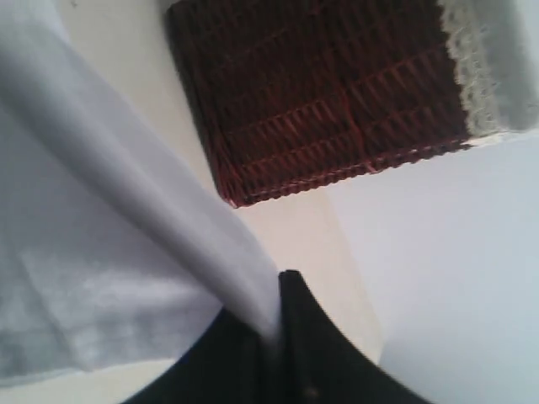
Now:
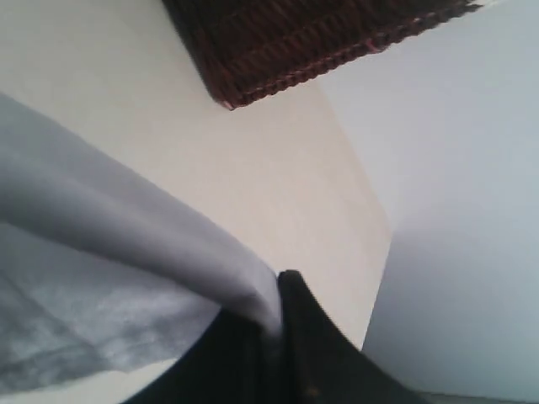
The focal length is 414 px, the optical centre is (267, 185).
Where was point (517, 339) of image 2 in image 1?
out of view
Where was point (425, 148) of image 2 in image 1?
[424, 261]
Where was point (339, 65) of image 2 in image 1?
[340, 180]
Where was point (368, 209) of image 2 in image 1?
[365, 317]
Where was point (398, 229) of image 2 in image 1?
[395, 342]
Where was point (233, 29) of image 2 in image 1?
[247, 139]
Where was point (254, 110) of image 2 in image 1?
[259, 210]
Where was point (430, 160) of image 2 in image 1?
[429, 274]
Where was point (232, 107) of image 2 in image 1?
[237, 205]
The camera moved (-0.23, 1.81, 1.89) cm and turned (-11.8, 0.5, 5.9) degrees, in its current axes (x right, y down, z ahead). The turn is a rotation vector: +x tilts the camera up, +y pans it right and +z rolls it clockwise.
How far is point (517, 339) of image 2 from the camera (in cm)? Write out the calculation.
In image 1: out of view, so can't triangulate
Estimated depth ≈ 87.7 cm
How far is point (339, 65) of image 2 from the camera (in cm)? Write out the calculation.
In image 1: (340, 180)
Lens distortion: small
Without the rotation = (340, 180) rotated by (11.8, -0.5, -5.9) degrees = (333, 86)
Shift in y = 86 - 65 = 21 px
Pixels from centre = 86 - 185 = -99 px
Depth = (focal length × move down - pixels from centre × move ahead) / shift = (414 × 1.81 - (-99) × 1.89) / 21 = (749.34 - (-187.11)) / 21 = 936.45 / 21 = 44.6 cm
